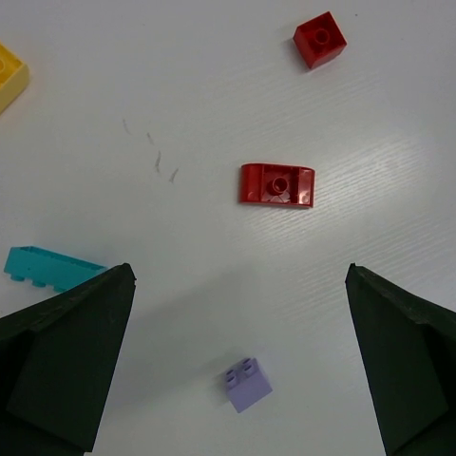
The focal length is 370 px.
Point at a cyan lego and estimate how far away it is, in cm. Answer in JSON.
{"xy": [60, 271], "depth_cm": 27.3}
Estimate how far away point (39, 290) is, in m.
0.299
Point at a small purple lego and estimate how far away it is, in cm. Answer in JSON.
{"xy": [246, 382], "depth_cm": 28.5}
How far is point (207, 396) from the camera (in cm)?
31.0
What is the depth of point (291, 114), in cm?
32.4
